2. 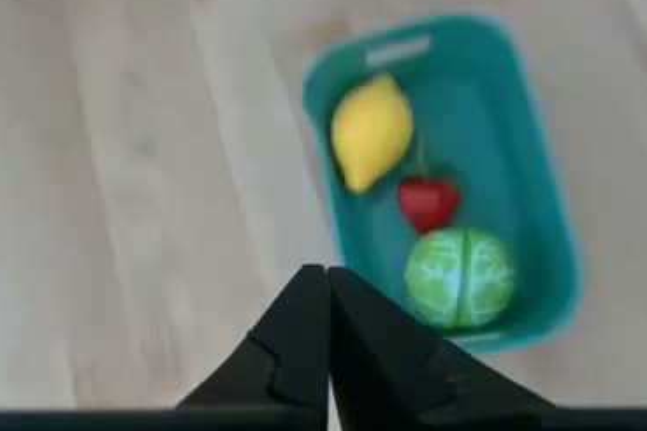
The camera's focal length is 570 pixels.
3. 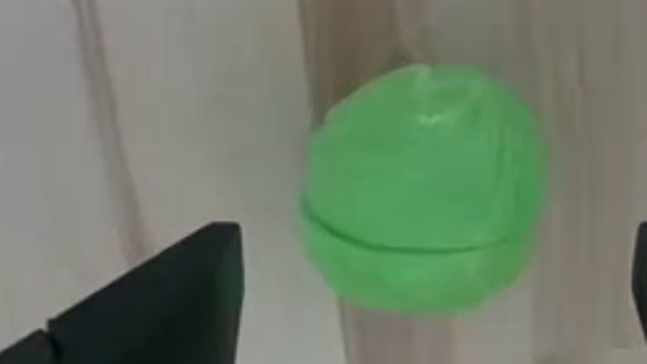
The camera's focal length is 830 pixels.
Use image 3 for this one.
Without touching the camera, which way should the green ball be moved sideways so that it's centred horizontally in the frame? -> Left
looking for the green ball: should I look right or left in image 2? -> Right
